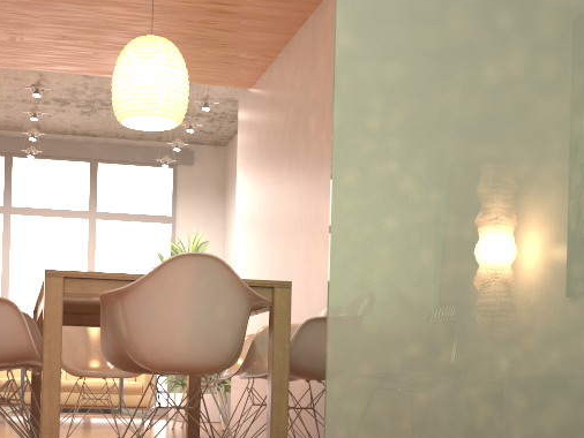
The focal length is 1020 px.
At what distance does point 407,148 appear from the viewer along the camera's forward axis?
116 inches

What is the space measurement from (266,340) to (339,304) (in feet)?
8.03

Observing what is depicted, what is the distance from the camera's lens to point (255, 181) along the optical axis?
8138 millimetres

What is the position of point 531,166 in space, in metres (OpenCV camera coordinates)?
(0.68, -0.14, 3.05)

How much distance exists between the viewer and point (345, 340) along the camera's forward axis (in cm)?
282

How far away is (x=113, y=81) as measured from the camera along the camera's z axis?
549cm

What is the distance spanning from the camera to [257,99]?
8.24 metres

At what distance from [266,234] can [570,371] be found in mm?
4822

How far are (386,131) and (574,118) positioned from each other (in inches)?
22.7

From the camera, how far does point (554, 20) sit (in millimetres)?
3141

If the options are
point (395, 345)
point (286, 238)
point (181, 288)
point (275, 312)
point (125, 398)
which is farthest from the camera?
point (125, 398)

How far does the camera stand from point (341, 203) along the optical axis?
2880mm

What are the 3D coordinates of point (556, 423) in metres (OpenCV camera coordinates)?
(0.76, 0.59, 2.95)

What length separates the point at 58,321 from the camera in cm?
402

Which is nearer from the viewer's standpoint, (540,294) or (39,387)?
(540,294)

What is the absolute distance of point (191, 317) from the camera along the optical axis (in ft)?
12.7

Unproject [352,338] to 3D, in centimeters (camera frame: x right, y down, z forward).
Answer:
(17, 33, 283)

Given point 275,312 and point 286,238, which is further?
point 286,238

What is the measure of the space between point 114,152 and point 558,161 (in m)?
9.93

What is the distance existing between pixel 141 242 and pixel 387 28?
9.77 m

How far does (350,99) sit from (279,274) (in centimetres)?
436

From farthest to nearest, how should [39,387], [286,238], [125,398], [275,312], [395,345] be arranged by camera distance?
[125,398] > [286,238] > [39,387] > [275,312] > [395,345]

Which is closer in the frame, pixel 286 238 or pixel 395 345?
pixel 395 345
